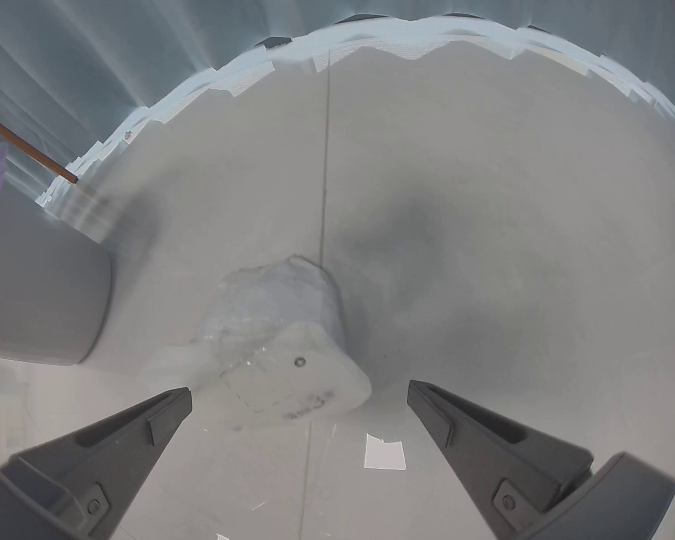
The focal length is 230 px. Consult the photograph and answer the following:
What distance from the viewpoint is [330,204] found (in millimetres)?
190

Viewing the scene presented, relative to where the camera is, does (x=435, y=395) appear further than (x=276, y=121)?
No

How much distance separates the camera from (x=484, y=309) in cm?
13.8

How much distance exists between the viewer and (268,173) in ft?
0.723

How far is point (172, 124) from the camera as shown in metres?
0.356

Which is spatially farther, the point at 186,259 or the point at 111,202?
the point at 111,202

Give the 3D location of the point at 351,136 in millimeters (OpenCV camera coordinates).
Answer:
(17, -134, 219)

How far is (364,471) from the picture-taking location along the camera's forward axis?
113 millimetres

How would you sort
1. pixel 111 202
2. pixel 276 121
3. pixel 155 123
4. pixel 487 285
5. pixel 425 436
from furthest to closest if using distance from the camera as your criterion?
pixel 155 123 → pixel 111 202 → pixel 276 121 → pixel 487 285 → pixel 425 436

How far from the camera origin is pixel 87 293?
0.560 ft

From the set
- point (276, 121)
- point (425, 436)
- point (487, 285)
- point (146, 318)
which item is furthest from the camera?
point (276, 121)

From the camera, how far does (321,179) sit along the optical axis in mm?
202

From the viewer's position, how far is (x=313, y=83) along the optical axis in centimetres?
28.2

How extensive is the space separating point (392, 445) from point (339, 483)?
41mm

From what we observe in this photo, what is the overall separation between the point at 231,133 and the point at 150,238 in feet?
0.576

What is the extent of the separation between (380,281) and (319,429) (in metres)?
0.104

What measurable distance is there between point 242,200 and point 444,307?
198 millimetres

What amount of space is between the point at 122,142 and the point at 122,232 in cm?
45.1

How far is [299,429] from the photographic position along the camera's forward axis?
12.8cm

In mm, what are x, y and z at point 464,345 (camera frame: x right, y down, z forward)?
(79, 45, 132)

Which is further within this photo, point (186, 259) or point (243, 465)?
point (186, 259)

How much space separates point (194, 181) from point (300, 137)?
143mm

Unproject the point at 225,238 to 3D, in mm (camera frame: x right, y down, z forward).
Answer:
(-102, -30, 198)
